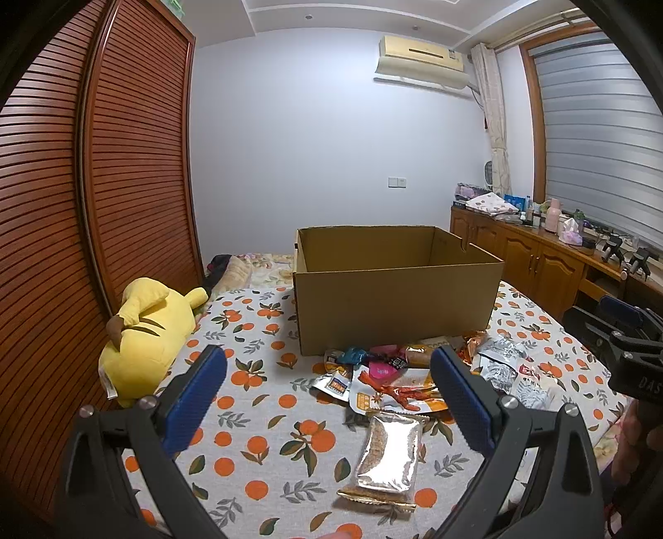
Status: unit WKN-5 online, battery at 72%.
(1) how much further back is the surface at (216, 202) compared to the open cardboard box @ (394, 303)
Solution: 69.2 in
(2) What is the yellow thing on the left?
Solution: A plush toy
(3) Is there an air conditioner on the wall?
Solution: Yes, high up.
(4) Looking at this photo, what's the depth of the surface at (464, 140)?
Solution: 78.8 in
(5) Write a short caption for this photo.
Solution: A gripper reaches toward snack packets and a carton on a patterned bed.
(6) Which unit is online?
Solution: WKN-5
(7) Let me know the depth of the surface at (424, 178).
Solution: 84.5 in
(8) Is the separation between the surface at (272, 411) and the camera under 20 in?
Solution: yes
